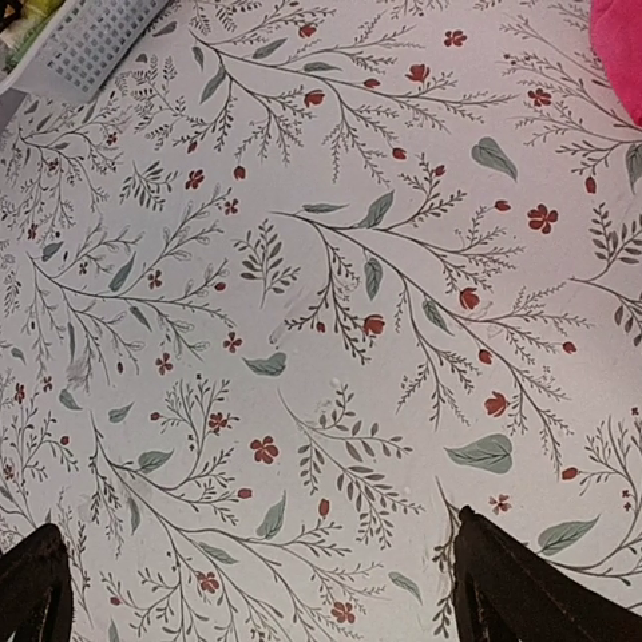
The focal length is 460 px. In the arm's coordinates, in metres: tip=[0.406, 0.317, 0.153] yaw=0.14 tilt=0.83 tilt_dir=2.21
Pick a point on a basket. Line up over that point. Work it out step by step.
Basket: pixel (88, 34)
Spot straight below the gripper: (392, 483)
Offset right in the picture ≈ -0.214 m
Offset up in the picture ≈ 0.383 m
Picture right, in the arm's axes = (cos(yaw), sin(yaw)) = (cos(0.14), sin(0.14)) = (0.990, 0.140)
Picture up, in the arm's axes = (-sin(yaw), cos(yaw)) = (-0.140, 0.990)
Move = offset right × picture right + offset up × picture up = -0.214 × (0.990, 0.140) + 0.383 × (-0.140, 0.990) = (-0.265, 0.349) m
New position = tip + move = (0.406, 0.317) + (-0.265, 0.349) = (0.141, 0.666) m
Length of the move = √((-0.265)² + 0.349²) = 0.438 m
Lined up already (within 0.02 m)? 0.438 ≥ 0.02, so no
